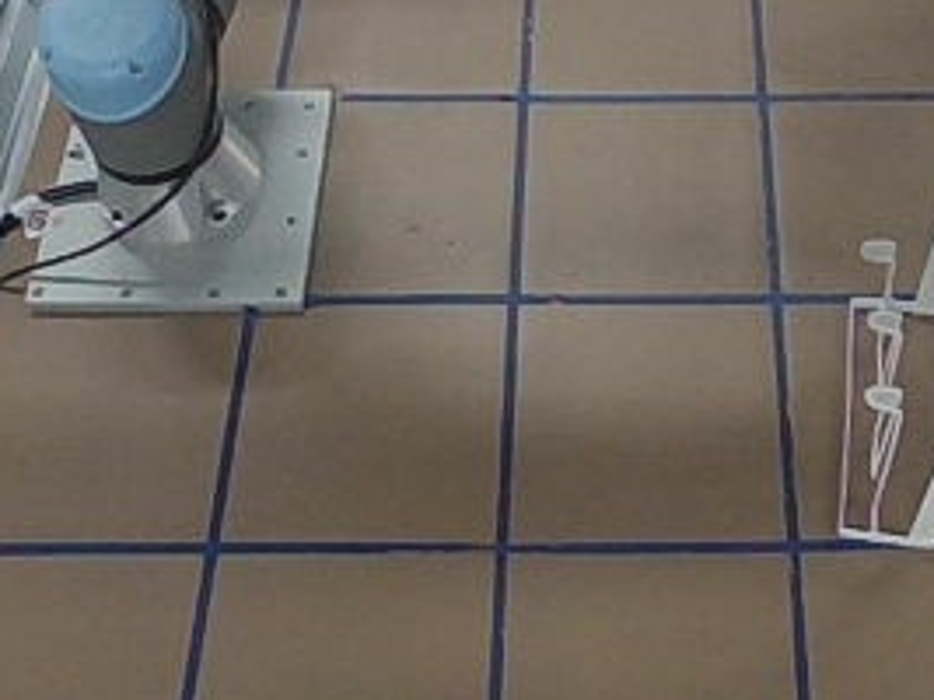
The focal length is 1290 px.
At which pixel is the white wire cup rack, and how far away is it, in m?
(918, 435), 1.105 m
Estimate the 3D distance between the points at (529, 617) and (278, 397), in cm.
30.5
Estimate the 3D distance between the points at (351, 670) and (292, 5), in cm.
72.1
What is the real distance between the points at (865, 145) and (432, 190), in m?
0.426
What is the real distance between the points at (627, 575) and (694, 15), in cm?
61.9
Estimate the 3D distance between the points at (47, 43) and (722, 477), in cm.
64.7
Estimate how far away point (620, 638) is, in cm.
102.8
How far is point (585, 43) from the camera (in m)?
1.339
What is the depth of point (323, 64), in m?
1.318
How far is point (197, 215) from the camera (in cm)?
117.0
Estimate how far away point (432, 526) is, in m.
1.072
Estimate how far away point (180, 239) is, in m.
1.177
